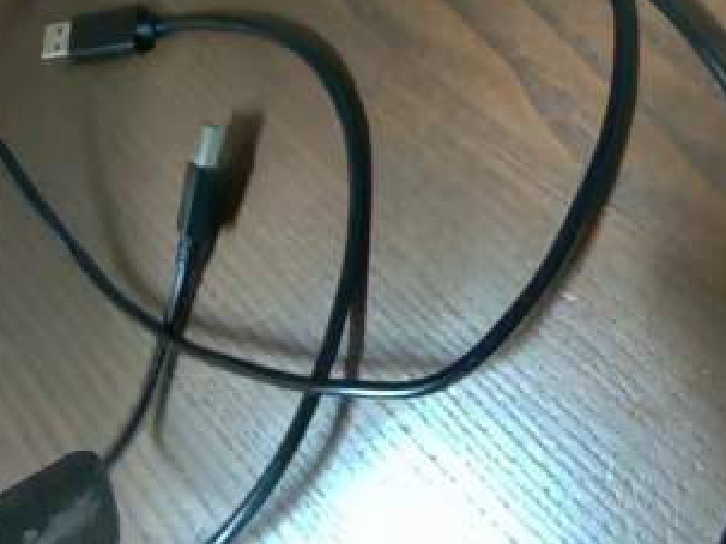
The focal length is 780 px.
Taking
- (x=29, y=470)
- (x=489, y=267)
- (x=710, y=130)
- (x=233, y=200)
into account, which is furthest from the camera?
(x=29, y=470)

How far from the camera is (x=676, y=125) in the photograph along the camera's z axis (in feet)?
0.60

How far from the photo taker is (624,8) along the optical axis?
190 mm

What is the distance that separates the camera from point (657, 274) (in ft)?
0.60

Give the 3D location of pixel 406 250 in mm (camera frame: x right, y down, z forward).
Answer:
(12, -6, 214)

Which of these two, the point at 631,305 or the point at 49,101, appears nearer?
the point at 631,305

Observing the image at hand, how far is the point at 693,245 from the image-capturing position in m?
0.18

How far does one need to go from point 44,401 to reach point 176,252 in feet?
0.23

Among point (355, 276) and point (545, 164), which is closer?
point (545, 164)

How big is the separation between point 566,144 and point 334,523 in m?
0.12

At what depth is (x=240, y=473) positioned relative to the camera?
233 mm

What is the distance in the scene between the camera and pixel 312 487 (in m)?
0.22

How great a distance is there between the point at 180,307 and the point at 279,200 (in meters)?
0.05

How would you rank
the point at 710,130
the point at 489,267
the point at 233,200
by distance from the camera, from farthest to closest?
1. the point at 233,200
2. the point at 489,267
3. the point at 710,130

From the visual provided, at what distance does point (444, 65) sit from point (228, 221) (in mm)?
80

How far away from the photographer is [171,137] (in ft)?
0.83

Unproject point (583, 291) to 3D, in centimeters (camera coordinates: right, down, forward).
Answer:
(5.6, 0.5, 19.1)

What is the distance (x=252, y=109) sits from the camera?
0.24 metres

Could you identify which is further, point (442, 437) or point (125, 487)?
point (125, 487)

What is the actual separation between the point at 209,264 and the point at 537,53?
115mm

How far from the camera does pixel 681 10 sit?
0.599 ft

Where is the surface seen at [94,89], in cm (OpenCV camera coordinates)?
(-8.8, -6.1, 26.9)

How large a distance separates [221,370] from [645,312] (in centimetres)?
12.4
